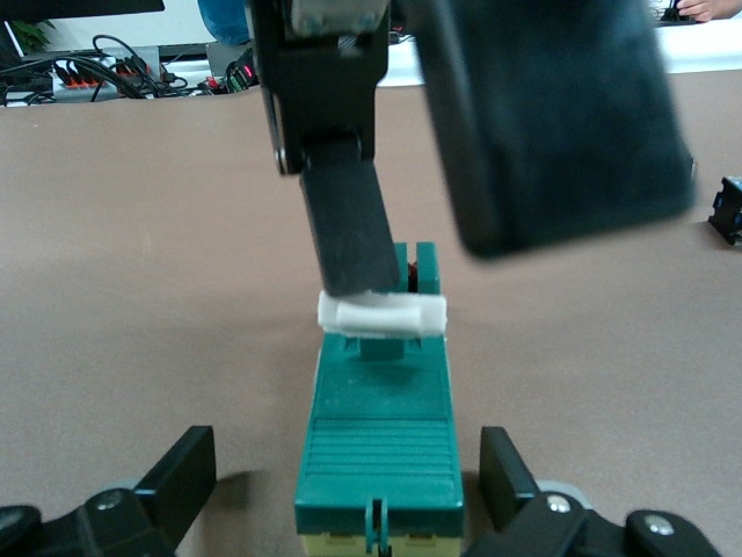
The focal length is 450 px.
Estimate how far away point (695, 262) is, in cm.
24.5
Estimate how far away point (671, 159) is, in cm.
7.4
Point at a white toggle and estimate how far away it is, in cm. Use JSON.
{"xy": [383, 316], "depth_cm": 12.7}
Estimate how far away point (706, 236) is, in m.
0.268
